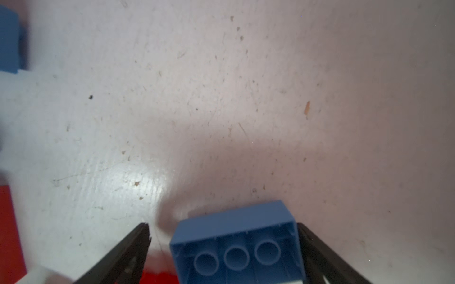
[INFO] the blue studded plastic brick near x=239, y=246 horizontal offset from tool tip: Right 1.1 cm.
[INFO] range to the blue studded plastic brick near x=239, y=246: 8.0 cm.
